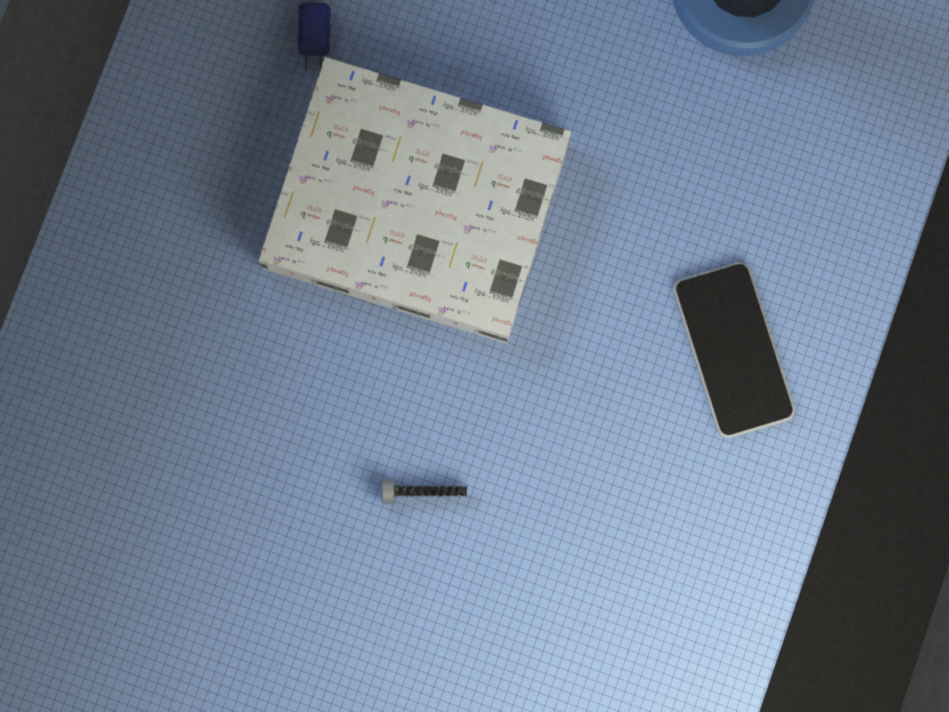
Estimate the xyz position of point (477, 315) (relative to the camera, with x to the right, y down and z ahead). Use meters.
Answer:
(0.003, -0.035, 1.927)

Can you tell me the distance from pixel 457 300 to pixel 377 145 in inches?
6.05

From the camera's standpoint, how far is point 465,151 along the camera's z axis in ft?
6.385

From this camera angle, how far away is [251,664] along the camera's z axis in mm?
1937

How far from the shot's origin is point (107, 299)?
1.979 meters

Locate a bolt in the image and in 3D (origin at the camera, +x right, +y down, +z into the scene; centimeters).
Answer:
(418, 490), at (-4.9, 11.7, 194.2)

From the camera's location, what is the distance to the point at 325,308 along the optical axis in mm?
1978

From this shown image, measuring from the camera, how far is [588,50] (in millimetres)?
2009

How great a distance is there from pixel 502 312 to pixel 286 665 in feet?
1.173

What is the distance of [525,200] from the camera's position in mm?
1941

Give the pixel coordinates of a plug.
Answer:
[313,30]

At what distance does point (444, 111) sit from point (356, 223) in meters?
0.125

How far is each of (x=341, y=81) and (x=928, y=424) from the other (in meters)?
1.212

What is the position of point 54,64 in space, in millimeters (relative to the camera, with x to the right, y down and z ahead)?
(-346, -240, 1843)

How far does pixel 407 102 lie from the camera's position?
195.2 cm

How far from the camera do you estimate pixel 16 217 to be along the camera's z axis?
6.213 ft
